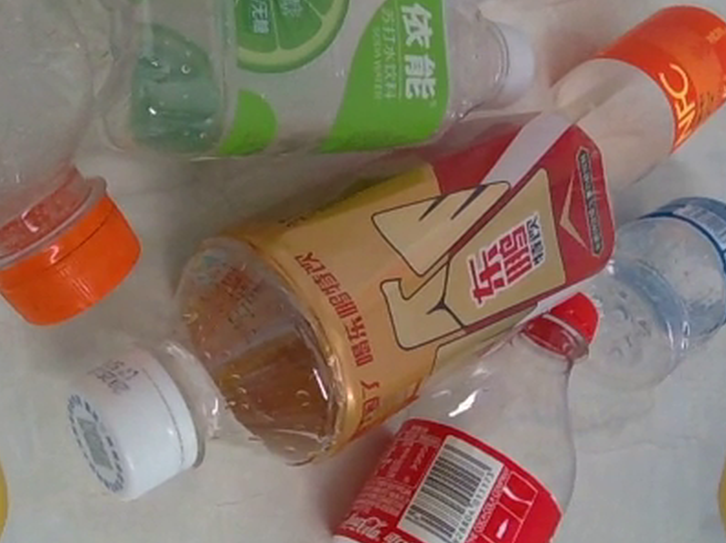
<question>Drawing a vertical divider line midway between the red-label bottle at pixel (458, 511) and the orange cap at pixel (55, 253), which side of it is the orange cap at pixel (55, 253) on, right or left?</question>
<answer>left</answer>
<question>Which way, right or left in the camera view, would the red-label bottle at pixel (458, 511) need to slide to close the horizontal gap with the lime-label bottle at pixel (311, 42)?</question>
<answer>left</answer>
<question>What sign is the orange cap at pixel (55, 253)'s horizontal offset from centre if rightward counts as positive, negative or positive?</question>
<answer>negative</answer>
